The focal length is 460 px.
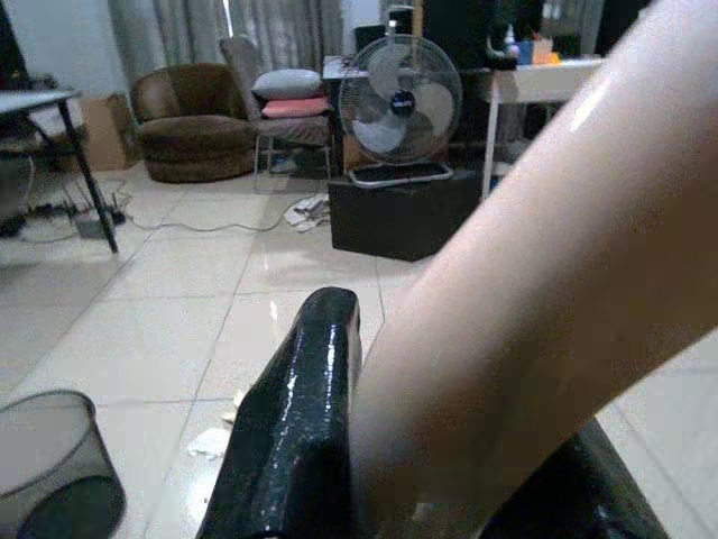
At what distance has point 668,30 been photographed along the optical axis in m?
0.06

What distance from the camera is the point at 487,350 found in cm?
7.4

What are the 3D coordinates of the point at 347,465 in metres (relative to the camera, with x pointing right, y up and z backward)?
(-0.002, -0.030, -0.068)

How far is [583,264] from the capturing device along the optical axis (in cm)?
6.5

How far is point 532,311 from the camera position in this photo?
0.07 meters

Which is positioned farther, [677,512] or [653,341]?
[677,512]

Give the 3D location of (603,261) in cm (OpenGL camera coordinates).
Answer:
(3.4, 0.1, -6.4)

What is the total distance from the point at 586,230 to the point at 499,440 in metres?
0.04

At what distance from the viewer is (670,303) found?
0.207ft

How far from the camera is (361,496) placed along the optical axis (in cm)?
7.1

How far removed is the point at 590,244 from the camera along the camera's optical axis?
0.213ft

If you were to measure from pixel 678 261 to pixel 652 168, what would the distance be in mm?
13

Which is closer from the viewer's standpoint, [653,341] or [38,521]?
[653,341]

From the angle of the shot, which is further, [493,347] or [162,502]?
[162,502]

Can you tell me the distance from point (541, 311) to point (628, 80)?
3.5 cm

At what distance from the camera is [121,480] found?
94.8cm
